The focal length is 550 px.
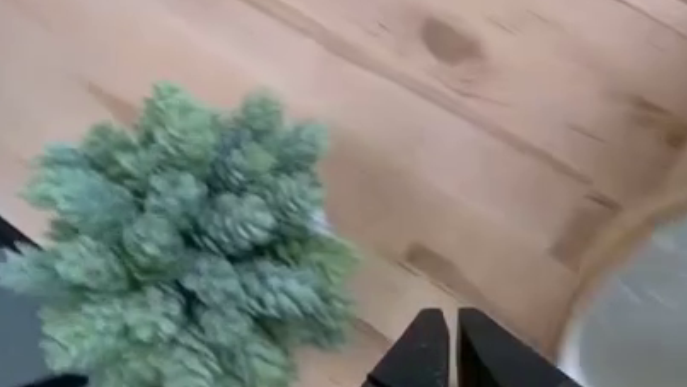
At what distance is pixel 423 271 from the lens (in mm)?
301

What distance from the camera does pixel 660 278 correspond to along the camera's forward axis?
110mm

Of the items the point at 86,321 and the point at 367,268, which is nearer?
the point at 86,321

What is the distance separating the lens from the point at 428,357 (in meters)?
0.078

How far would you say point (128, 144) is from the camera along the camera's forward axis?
0.237m

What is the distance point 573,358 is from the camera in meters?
0.118

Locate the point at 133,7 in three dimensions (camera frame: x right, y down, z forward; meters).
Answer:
(-0.129, -0.114, 0.366)

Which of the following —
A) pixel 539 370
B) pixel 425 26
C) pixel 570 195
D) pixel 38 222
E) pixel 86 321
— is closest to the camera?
pixel 539 370

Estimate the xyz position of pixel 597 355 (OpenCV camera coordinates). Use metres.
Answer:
(0.057, 0.036, 0.116)

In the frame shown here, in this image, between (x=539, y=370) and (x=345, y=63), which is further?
(x=345, y=63)

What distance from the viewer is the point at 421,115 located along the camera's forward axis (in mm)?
297

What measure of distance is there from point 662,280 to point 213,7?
0.991 feet

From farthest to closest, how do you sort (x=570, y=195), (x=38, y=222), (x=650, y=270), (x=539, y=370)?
(x=38, y=222) → (x=570, y=195) → (x=650, y=270) → (x=539, y=370)

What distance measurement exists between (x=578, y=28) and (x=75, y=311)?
25.2 cm

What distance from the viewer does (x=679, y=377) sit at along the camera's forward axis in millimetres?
108

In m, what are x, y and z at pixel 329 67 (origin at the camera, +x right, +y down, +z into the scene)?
(-0.006, -0.070, 0.317)

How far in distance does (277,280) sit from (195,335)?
0.037 meters

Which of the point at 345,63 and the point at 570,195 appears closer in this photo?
the point at 570,195

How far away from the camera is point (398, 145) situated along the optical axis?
303 millimetres

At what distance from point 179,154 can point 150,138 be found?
0.038 m

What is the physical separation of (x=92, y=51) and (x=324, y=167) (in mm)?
179

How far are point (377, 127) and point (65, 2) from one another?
0.759ft

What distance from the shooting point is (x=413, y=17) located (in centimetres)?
29.6
